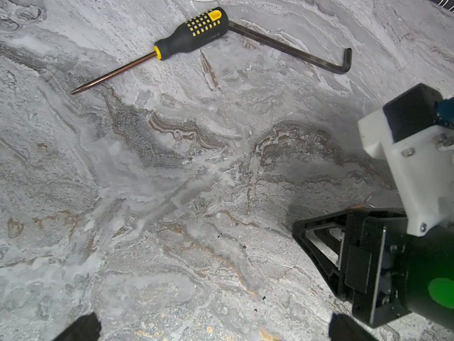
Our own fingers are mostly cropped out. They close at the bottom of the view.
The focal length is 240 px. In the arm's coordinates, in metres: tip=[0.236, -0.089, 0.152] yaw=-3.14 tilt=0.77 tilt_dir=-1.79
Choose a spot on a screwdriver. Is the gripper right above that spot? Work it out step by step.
Screwdriver: at (200, 30)
Going straight down, the gripper lands at: (180, 297)
Offset right in the picture ≈ 0.010 m
Offset up in the picture ≈ 0.261 m
Picture right, in the arm's axes = (cos(yaw), sin(yaw)) = (cos(-3.14), sin(-3.14)) = (-1.000, -0.002)
Picture up, in the arm's axes = (-sin(yaw), cos(yaw)) = (0.002, -1.000)
Move = offset right × picture right + offset up × picture up = 0.010 × (-1.000, -0.002) + 0.261 × (0.002, -1.000) = (-0.009, -0.261) m
Goal = tip + move = (0.236, -0.089) + (-0.009, -0.261) = (0.227, -0.350) m
Length of the move = √((-0.009)² + (-0.261)²) = 0.261 m
Lined up (within 0.02 m)? 0.261 ≥ 0.02, so no
